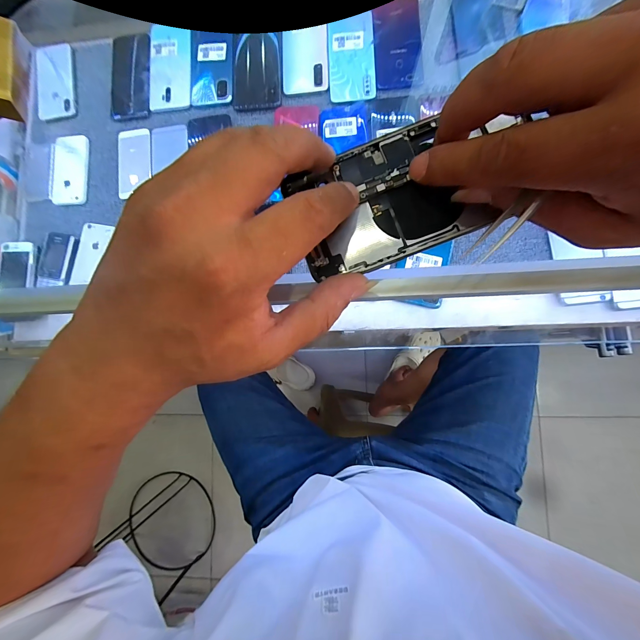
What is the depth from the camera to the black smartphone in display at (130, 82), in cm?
49.9
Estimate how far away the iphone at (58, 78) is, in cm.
51.2
